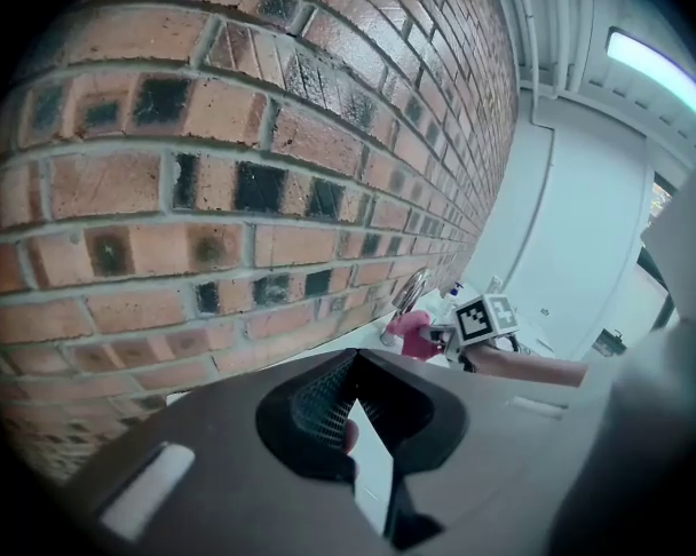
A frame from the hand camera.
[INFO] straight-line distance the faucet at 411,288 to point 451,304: 508 mm
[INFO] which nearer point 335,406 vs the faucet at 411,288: point 335,406
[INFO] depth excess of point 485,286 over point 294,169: 1122 mm
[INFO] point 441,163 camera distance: 308 mm
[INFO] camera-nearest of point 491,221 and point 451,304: point 451,304
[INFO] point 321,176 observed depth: 172 mm
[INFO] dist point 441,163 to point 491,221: 1350 mm
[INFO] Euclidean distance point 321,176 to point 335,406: 205 mm
